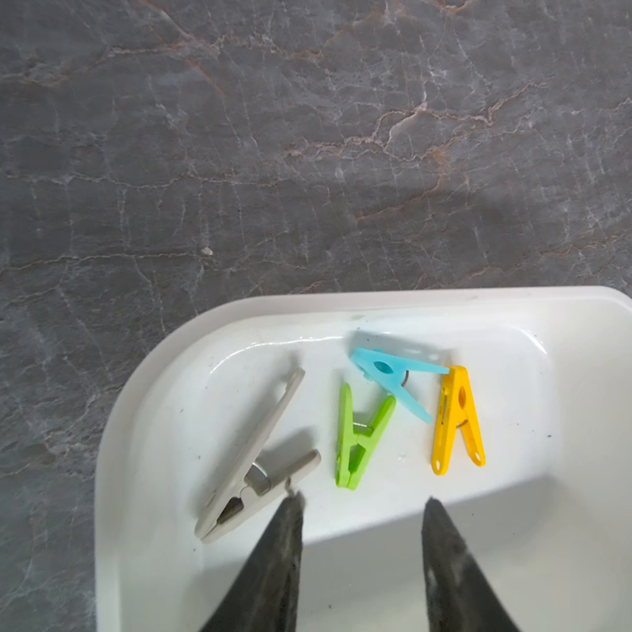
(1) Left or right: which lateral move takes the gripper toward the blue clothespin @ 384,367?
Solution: Right.
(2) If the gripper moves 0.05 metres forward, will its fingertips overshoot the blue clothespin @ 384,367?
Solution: Nope.
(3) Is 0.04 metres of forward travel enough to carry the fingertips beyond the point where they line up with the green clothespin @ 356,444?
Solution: Nope.
